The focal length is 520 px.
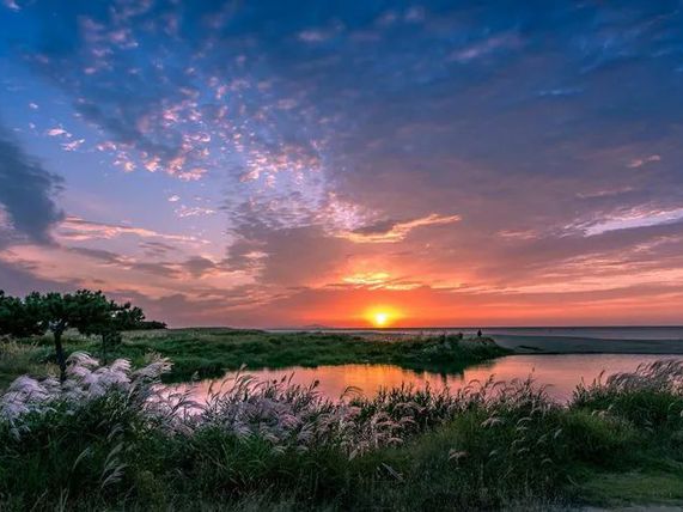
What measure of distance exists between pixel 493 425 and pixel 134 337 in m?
61.6

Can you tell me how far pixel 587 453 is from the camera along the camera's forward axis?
30.7 feet

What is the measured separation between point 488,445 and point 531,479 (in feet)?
2.65

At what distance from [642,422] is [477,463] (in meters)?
5.84

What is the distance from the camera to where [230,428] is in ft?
25.9

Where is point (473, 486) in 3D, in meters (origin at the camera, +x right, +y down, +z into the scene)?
(1.87, 3.27, 7.37)

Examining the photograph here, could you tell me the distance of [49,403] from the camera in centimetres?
747

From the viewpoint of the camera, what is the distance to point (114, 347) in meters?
36.7

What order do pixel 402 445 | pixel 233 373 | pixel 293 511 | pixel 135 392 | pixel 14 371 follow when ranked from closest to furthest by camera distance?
pixel 293 511, pixel 135 392, pixel 402 445, pixel 14 371, pixel 233 373

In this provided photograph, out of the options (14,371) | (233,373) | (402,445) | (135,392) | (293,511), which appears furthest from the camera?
(233,373)

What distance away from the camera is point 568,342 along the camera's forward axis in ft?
219

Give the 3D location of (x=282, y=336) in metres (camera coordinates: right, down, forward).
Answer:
(-7.39, 10.24, 65.89)

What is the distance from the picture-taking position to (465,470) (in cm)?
780

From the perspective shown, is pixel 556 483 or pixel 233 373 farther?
pixel 233 373

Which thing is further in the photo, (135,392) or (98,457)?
(135,392)

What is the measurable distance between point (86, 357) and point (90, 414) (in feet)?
5.04

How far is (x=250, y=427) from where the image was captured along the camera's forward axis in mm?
8060

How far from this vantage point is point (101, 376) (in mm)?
7547

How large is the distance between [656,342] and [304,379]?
50.2m

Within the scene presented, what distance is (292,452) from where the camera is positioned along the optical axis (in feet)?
24.4

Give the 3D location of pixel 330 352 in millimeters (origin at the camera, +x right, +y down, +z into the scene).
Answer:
(-1003, 9057, 48851)

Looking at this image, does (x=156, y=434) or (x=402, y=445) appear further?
(x=402, y=445)

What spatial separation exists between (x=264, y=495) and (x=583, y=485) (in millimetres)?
5003
